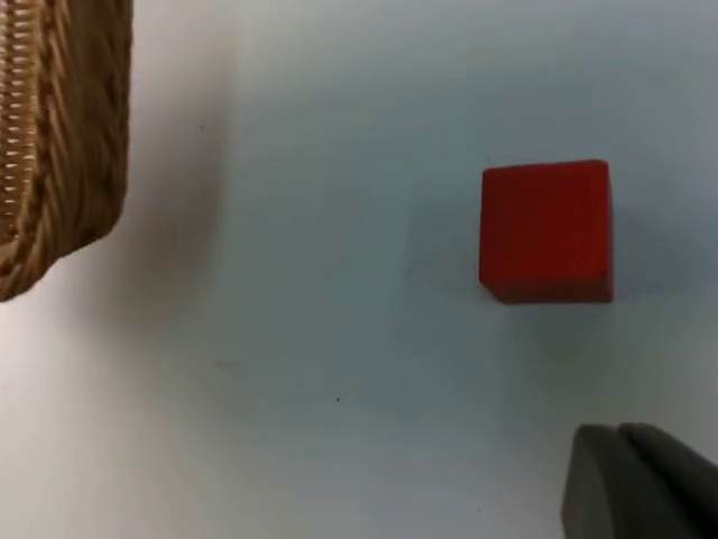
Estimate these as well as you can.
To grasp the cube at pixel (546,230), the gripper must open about 51 millimeters.
